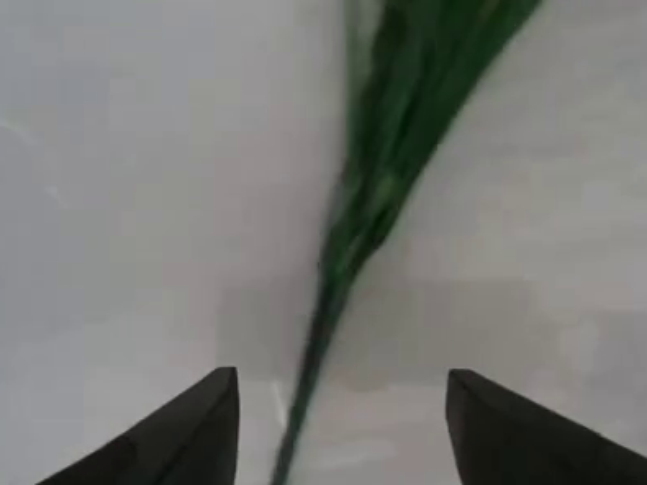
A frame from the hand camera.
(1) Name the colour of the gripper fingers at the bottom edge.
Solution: Black
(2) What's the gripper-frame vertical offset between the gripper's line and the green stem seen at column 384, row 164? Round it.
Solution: Up 4 cm
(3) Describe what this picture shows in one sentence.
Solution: A blurry green stem that widens into a leafy or bundled top lies on a pale, slightly shiny surface, with two dark gripper fingers at the bottom of the view.
